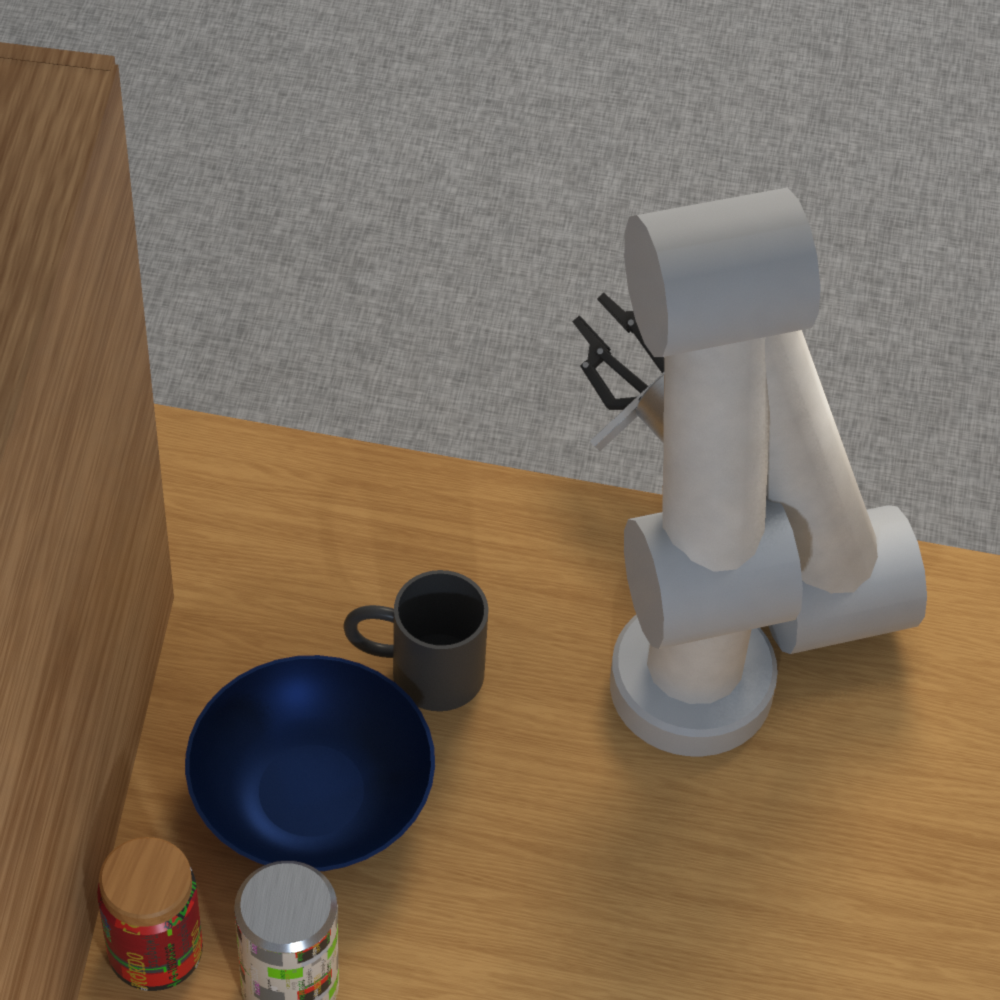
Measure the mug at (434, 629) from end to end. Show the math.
Physical size: about 9.2 cm
Opposite edges: (393, 674), (477, 585)
Apparent size = sqrt((477 - 393)^2 + (674 - 585)^2) = 122 px
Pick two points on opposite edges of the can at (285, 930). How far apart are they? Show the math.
Physical size: about 6.5 cm
Opposite edges: (236, 932), (337, 929)
Apparent size = sqrt((337 - 236)^2 + (932 - 929)^2) = 101 px
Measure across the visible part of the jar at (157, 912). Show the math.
Physical size: about 6.3 cm
Opposite edges: (102, 921), (198, 906)
Apparent size = sqrt((198 - 102)^2 + (921 - 906)^2) = 97 px
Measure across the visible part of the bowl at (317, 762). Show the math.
Physical size: about 17.4 cm
Opposite edges: (187, 747), (433, 777)
Apparent size = sqrt((433 - 187)^2 + (777 - 747)^2) = 248 px
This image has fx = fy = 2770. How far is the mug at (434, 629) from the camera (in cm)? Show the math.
Depth = focal length * physical size / apparent size = 2770 * 9.2 / 122 = 208.9 cm
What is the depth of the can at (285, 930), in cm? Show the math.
Depth = focal length * physical size / apparent size = 2770 * 6.5 / 101 = 178.3 cm
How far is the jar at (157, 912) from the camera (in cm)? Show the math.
Depth = focal length * physical size / apparent size = 2770 * 6.3 / 97 = 179.9 cm
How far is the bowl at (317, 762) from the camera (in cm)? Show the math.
Depth = focal length * physical size / apparent size = 2770 * 17.4 / 248 = 194.3 cm
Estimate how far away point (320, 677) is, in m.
1.985
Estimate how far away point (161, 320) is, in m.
3.212
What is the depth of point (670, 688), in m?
1.975
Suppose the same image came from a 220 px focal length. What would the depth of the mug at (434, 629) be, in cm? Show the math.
Depth = focal length * physical size / apparent size = 220 * 9.2 / 122 = 16.6 cm
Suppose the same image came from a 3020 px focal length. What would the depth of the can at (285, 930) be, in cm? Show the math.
Depth = focal length * physical size / apparent size = 3020 * 6.5 / 101 = 194.4 cm
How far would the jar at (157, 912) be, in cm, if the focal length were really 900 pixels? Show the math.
Depth = focal length * physical size / apparent size = 900 * 6.3 / 97 = 58.5 cm
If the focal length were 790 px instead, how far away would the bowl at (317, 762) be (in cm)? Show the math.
Depth = focal length * physical size / apparent size = 790 * 17.4 / 248 = 55.4 cm
